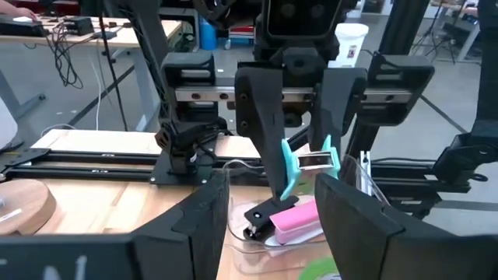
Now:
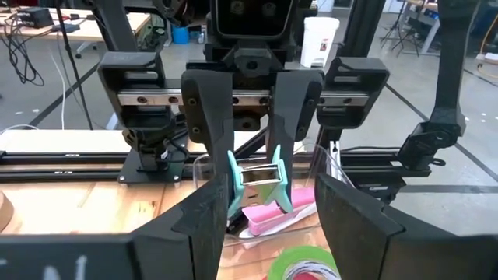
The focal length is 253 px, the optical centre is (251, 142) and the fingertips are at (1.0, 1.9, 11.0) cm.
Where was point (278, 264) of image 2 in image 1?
[306, 275]
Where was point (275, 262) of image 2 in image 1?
[303, 273]
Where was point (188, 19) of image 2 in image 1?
[231, 22]
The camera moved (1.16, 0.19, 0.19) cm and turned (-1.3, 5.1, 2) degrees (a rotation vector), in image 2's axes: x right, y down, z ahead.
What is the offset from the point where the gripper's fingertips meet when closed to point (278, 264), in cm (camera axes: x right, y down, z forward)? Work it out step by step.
Match in image 1: (306, 275)
Lens distortion: small
Corrected for the turn = (306, 275) rotated by (1.3, -5.1, -2) degrees = (287, 264)
Parallax in x = 287 - 278 = 9 px, too small to triangulate
Estimated depth ≈ 33.3 cm
Right of the camera ≈ 3.7 cm
Down from the camera ≈ 16.2 cm
From the fingertips = (right, down, depth) - fingertips = (3.7, 16.2, 33.3) - (1.0, 1.9, 11.0) = (2.7, 14.3, 22.3) cm
Between the fingers? no
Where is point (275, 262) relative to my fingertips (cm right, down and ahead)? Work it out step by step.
Match in image 1: (303, 273)
Lens distortion: small
Corrected for the turn = (303, 273) rotated by (1.3, -5.1, -2) degrees = (284, 262)
Parallax in x = 284 - 275 = 9 px, too small to triangulate
Estimated depth ≈ 33.5 cm
Right of the camera ≈ 3.3 cm
Down from the camera ≈ 16.0 cm
From the fingertips = (right, down, depth) - fingertips = (3.3, 16.0, 33.5) - (1.0, 1.9, 11.0) = (2.3, 14.1, 22.5) cm
Between the fingers? no
